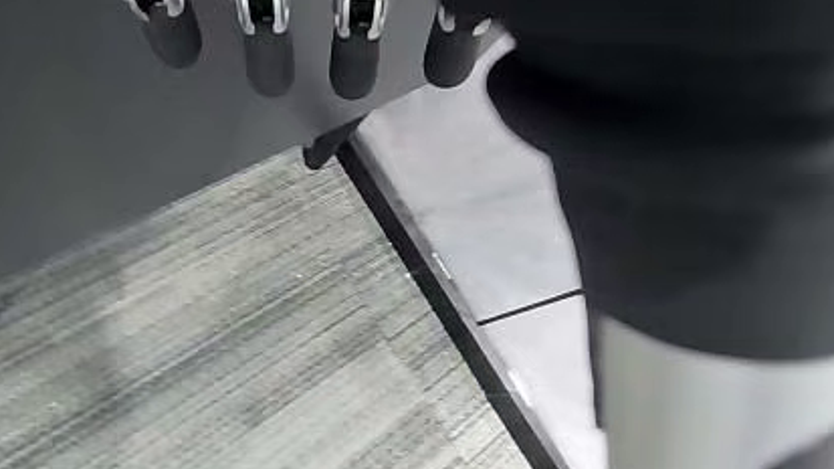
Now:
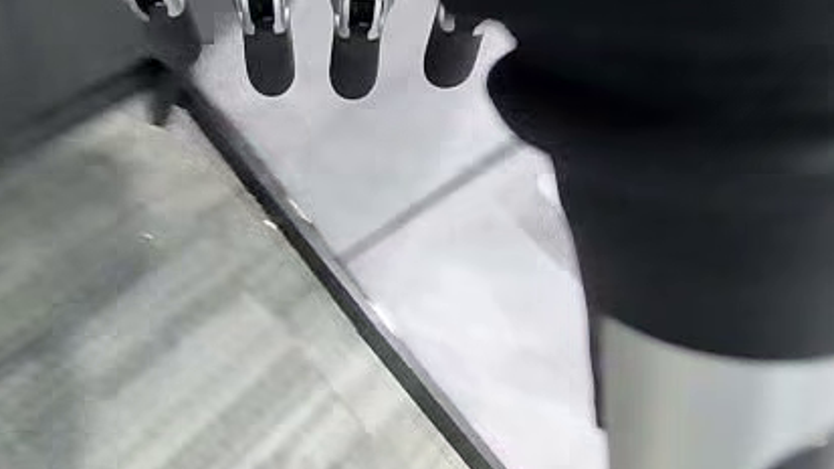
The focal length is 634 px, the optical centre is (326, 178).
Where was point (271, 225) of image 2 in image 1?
[409, 276]
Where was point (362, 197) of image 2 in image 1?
[520, 265]
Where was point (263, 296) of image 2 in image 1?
[398, 346]
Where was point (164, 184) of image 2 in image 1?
[314, 225]
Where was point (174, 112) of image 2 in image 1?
[331, 159]
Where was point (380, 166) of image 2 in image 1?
[549, 239]
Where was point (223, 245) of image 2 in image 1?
[364, 290]
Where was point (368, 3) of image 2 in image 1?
on the gripper
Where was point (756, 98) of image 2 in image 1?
on the gripper
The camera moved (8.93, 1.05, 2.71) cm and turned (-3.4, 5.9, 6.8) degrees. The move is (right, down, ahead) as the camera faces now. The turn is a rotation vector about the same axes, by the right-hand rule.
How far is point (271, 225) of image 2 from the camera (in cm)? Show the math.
Same point in image 1: (409, 276)
Lens distortion: small
Without the rotation = (409, 276) rotated by (3.4, -5.9, -6.8) degrees = (352, 231)
Shift in x = 352 − 271 = 81 px
Pixels from centre = 352 − 326 = 26 px
Depth = (focal length × move right − pixels from centre × move ahead) ÷ shift = (634 × 8.93 − 26 × 2.71) ÷ 81 = (5661.62 − 70.46) ÷ 81 = 5591.16 ÷ 81 = 69.0 cm
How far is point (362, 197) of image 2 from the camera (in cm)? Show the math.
Same point in image 1: (520, 265)
Lens distortion: small
Without the rotation = (520, 265) rotated by (3.4, -5.9, -6.8) degrees = (456, 206)
Shift in x = 456 − 362 = 94 px
Pixels from centre = 456 − 326 = 130 px
Depth = (focal length × move right − pixels from centre × move ahead) ÷ shift = (634 × 8.93 − 130 × 2.71) ÷ 94 = (5661.62 − 352.3) ÷ 94 = 5309.32 ÷ 94 = 56.5 cm
